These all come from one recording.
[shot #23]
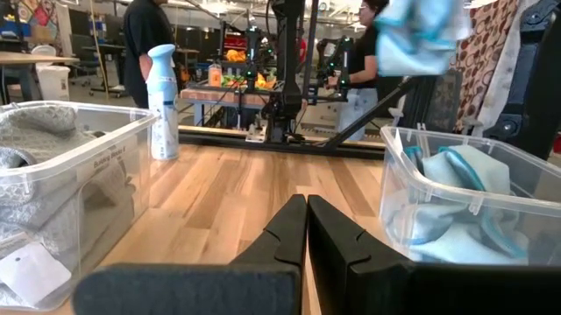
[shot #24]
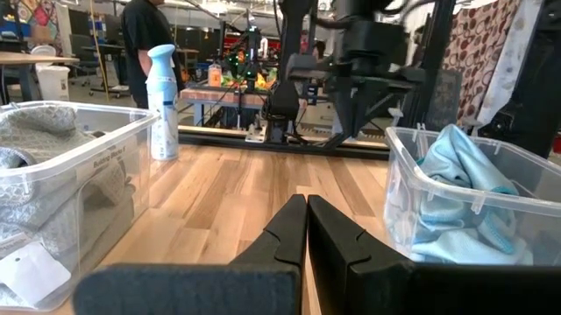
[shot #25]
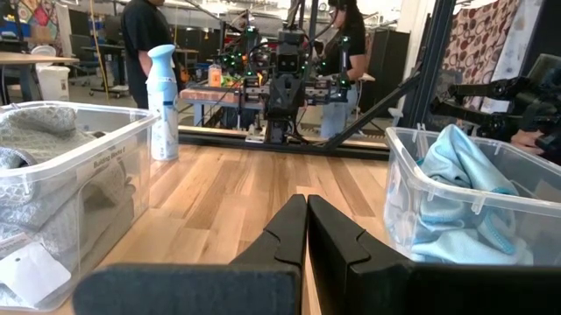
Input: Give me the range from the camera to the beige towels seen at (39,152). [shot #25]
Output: The beige towels seen at (39,152) sits about 24.7 centimetres away.
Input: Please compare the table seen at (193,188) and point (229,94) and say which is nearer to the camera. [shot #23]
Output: The table seen at (193,188) is nearer the lens.
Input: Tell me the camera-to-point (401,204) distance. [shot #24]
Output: The camera is 36.8 centimetres from point (401,204).
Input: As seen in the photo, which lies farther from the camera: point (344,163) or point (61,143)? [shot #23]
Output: Point (344,163), it's more distant.
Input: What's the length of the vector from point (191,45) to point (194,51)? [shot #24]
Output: 7.0 centimetres or so.
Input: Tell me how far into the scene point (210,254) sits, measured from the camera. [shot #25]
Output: 35.8 centimetres, roughly.
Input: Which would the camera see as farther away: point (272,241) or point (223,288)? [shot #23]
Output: Point (272,241), I'd say.
